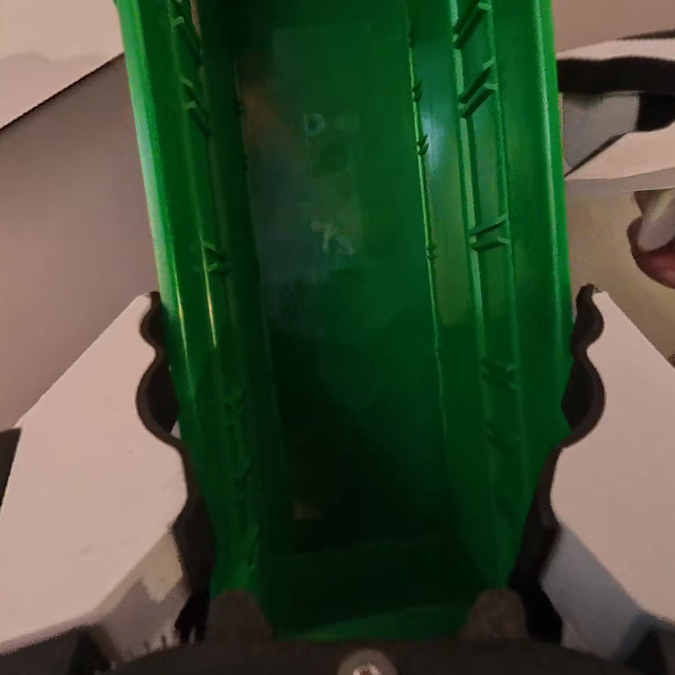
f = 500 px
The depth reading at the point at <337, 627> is 186 mm.
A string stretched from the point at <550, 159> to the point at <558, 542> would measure 104 mm.
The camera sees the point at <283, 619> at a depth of 191 mm.
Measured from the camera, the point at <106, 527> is 71 mm away.
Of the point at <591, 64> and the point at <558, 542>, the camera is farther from the point at <591, 64>.
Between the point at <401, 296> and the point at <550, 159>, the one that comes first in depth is the point at <550, 159>.
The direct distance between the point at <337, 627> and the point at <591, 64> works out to 259 mm.
